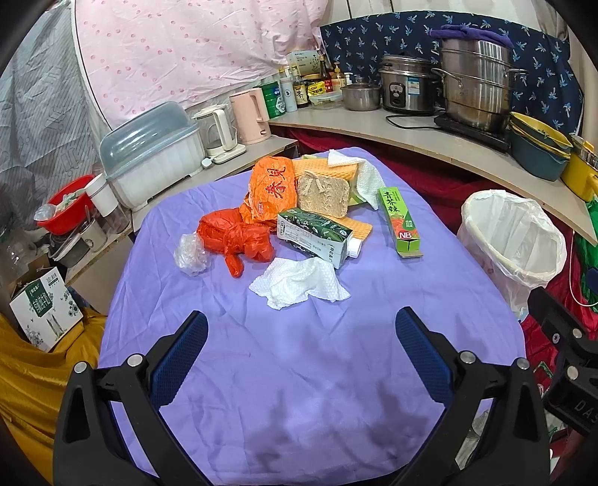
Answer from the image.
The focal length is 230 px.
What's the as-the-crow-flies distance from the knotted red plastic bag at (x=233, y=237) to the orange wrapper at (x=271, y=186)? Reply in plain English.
Between the knotted red plastic bag at (x=233, y=237) and the orange wrapper at (x=271, y=186), the distance is 112 mm.

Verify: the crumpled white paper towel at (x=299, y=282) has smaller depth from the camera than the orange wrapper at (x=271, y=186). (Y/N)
Y

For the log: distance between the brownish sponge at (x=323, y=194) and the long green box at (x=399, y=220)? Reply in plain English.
The vector from the brownish sponge at (x=323, y=194) to the long green box at (x=399, y=220) has a length of 138 mm.

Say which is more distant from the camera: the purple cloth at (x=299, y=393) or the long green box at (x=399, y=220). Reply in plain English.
As for the purple cloth at (x=299, y=393) and the long green box at (x=399, y=220), the farther away is the long green box.

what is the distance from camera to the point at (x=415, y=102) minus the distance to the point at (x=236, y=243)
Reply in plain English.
The depth of the point at (x=415, y=102) exceeds that of the point at (x=236, y=243) by 361 mm.

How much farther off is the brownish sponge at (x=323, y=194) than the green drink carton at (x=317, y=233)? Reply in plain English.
Along the optical axis, the brownish sponge at (x=323, y=194) lies beyond the green drink carton at (x=317, y=233) by 74 mm.

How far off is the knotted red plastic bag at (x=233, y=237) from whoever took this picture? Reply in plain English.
The knotted red plastic bag at (x=233, y=237) appears at a camera distance of 351 mm.

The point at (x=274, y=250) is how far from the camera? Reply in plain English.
Relative to the camera, the point at (x=274, y=250) sits at a depth of 381 mm.

